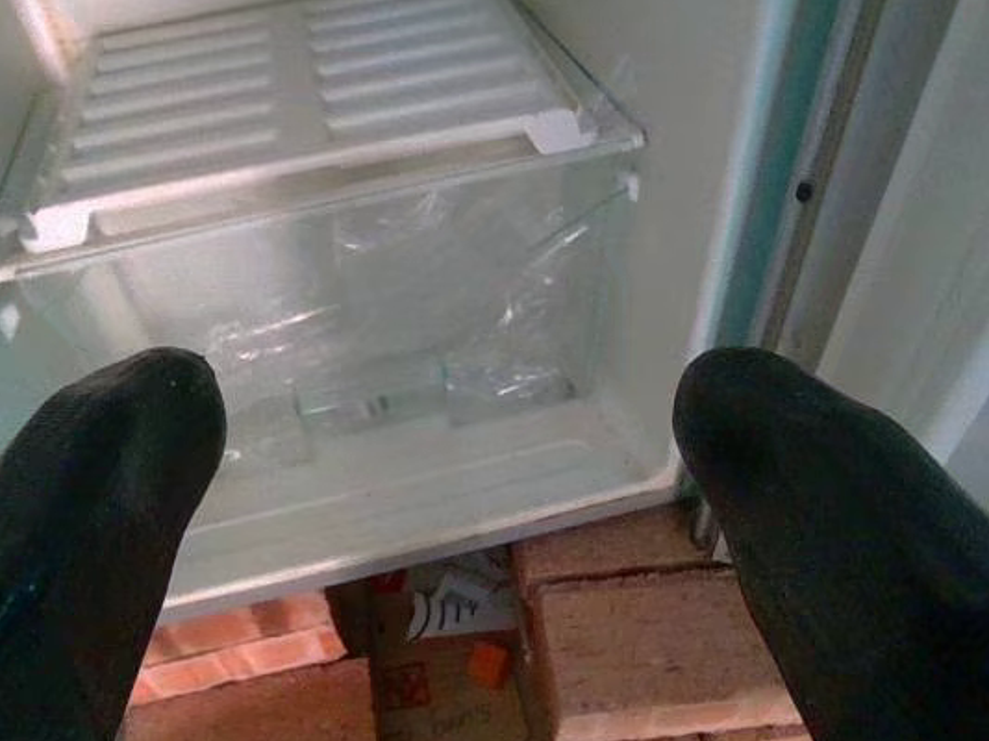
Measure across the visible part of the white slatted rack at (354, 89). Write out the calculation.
Actual size ~ 28.8 cm
Edges: (50, 148), (537, 54)
Apparent size = sqrt((537 - 50)**2 + (148 - 54)**2) = 496 px
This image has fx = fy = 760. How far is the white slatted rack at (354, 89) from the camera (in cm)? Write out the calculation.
Distance = focal length * actual size / apparent size = 760 * 28.8 / 496 = 44.1 cm
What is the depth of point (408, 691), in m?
0.67
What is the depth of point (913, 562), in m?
0.06
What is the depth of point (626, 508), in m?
0.53
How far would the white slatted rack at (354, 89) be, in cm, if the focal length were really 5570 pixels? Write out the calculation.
Distance = focal length * actual size / apparent size = 5570 * 28.8 / 496 = 323.4 cm
